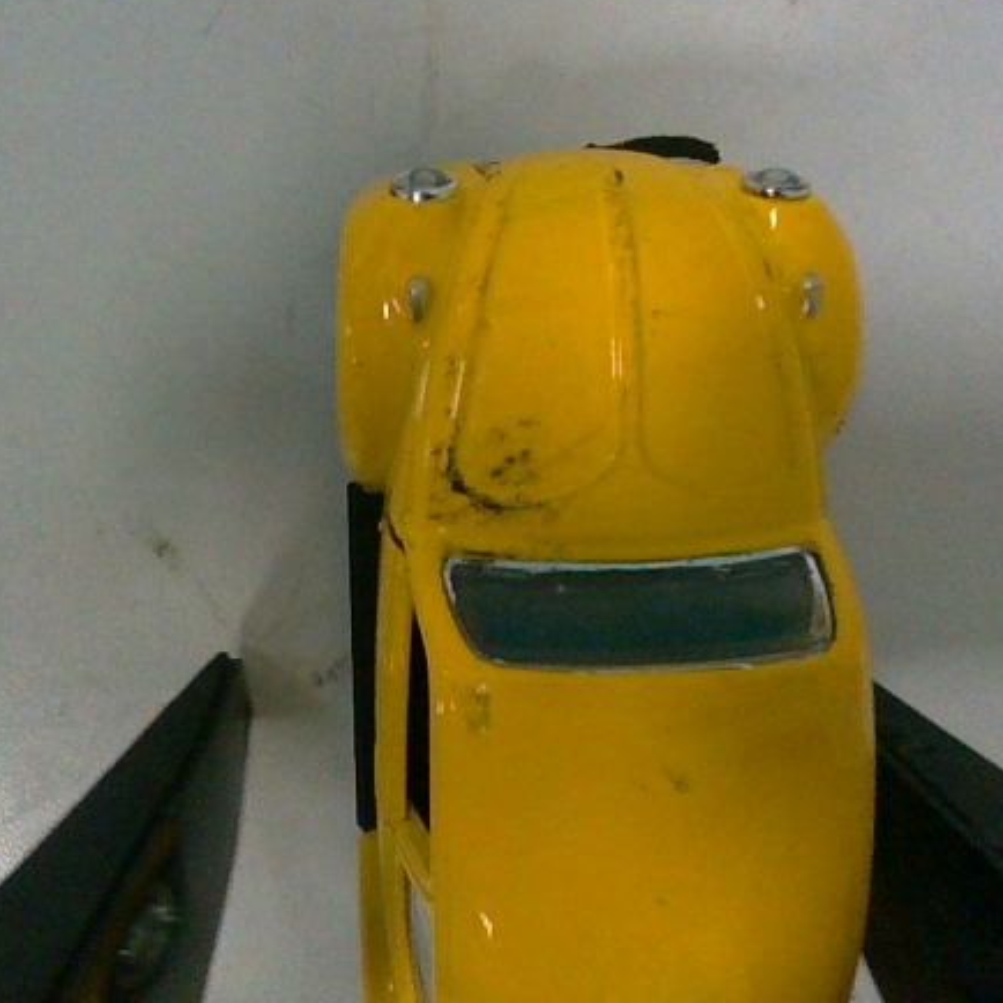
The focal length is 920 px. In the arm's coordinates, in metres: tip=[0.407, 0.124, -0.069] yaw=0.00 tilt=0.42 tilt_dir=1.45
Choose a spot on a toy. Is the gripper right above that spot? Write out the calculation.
Toy: at (602, 350)
Spot straight below the gripper: (465, 665)
Error right in the image ≈ 0.007 m
Error up in the image ≈ 0.034 m
Image right, in the arm's axes = (cos(yaw), sin(yaw)) = (cos(0.00), sin(0.00)) = (1.000, 0.000)
Image up, in the arm's axes = (-sin(yaw), cos(yaw)) = (0.000, 1.000)
Move = error right × image right + error up × image up = 0.007 × (1.000, 0.000) + 0.034 × (0.000, 1.000) = (0.007, 0.034) m
New position = tip + move = (0.407, 0.124) + (0.007, 0.034) = (0.414, 0.158) m
Length of the move = √(0.007² + 0.034²) = 0.035 m
Lined up (within 0.02 m)? 0.035 ≥ 0.02, so no
